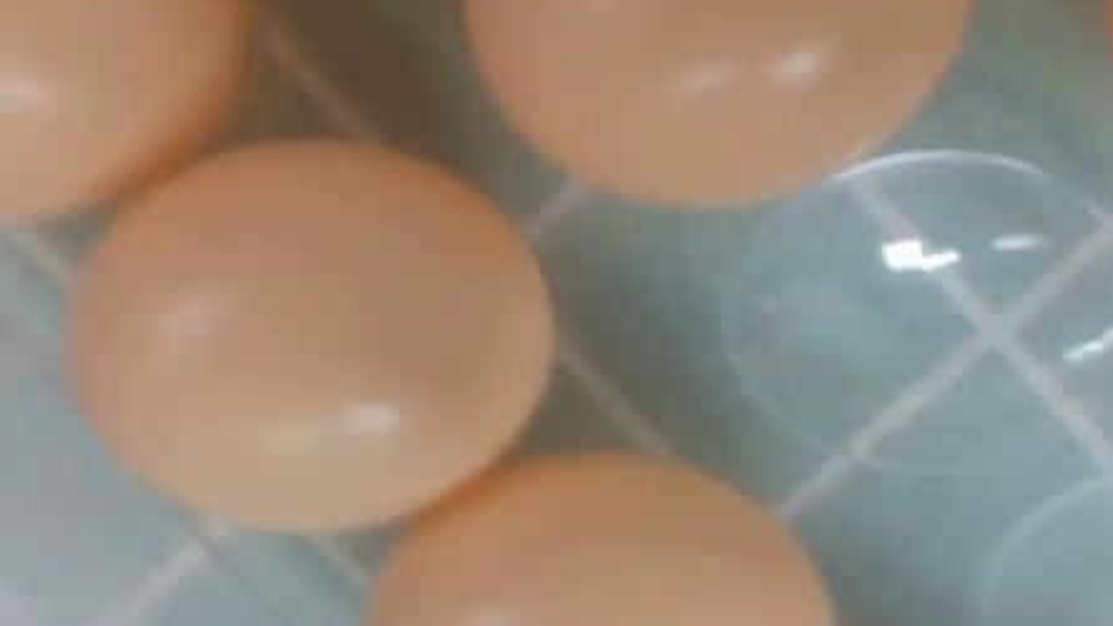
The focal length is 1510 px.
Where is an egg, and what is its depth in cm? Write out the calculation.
Location: (312, 335)
Edge pixels: (71, 335), (551, 335)
Size in pixels = 551 - 71 = 480 px
Physical size: about 5.0 cm
Depth = focal length * physical size / size in pixels = 1510 * 5.0 / 480 = 15.7 cm
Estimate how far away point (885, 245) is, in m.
0.18
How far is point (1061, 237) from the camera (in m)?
0.18
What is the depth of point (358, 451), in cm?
15.6
